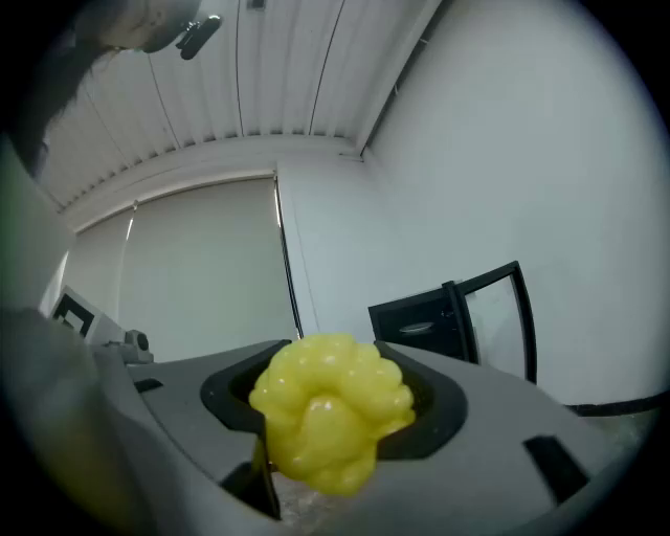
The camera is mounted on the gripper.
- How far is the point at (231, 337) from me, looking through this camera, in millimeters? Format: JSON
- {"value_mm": 1027}
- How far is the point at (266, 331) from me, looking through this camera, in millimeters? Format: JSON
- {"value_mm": 1116}
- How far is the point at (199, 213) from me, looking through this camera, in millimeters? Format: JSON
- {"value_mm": 1242}
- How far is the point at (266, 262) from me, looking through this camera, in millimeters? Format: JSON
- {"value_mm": 1289}
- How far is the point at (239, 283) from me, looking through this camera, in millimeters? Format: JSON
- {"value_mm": 1172}
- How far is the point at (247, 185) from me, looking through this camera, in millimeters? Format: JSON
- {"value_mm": 1477}
